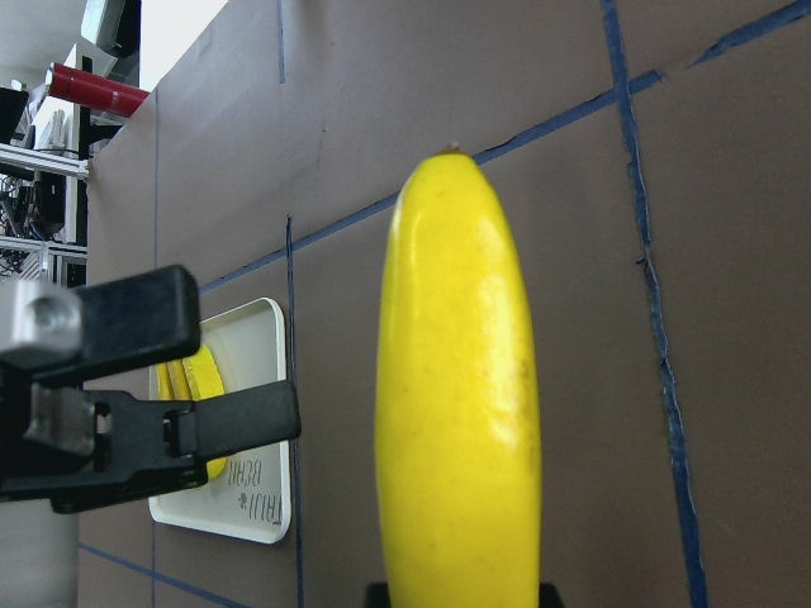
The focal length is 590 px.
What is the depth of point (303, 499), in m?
0.604
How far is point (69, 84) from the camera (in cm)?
110.8
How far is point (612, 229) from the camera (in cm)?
37.5
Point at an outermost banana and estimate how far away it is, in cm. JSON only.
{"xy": [458, 421], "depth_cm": 12.2}
